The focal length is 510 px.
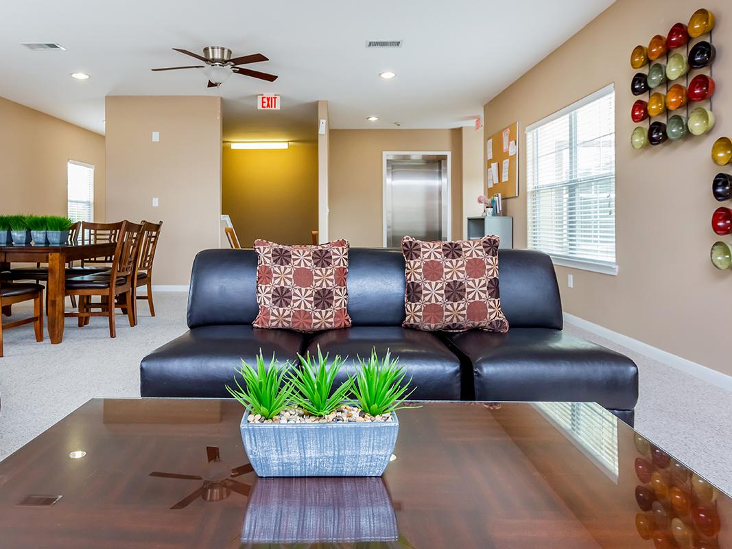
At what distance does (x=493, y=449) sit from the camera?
1.11 metres

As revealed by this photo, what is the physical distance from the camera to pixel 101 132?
894 centimetres

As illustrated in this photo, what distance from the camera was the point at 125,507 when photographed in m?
0.84

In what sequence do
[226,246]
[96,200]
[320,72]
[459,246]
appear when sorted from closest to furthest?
1. [459,246]
2. [320,72]
3. [226,246]
4. [96,200]

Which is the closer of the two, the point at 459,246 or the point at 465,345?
the point at 465,345

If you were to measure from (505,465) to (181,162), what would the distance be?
21.8 ft

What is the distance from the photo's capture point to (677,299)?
3319 millimetres

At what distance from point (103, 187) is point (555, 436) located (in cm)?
987

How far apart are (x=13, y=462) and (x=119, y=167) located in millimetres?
6582

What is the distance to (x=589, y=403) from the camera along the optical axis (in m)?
1.47

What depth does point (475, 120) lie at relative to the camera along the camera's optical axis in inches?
322

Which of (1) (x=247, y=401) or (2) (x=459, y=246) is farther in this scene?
(2) (x=459, y=246)

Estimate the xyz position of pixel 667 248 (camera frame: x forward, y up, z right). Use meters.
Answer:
(3.39, 0.17, 1.96)

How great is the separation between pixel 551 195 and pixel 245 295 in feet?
12.4

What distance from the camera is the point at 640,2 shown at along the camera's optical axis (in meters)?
3.66

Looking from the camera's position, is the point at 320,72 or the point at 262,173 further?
the point at 262,173

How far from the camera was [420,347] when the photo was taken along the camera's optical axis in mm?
1930

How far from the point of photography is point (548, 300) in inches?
96.3

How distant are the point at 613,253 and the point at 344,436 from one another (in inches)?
147

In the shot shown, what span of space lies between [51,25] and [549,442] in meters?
5.20

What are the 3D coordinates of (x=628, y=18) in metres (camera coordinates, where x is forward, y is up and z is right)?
(3.82, 1.87, 1.92)

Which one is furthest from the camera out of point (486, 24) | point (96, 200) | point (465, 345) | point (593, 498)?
point (96, 200)

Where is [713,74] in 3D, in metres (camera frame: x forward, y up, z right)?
(2.96, 1.13, 1.96)
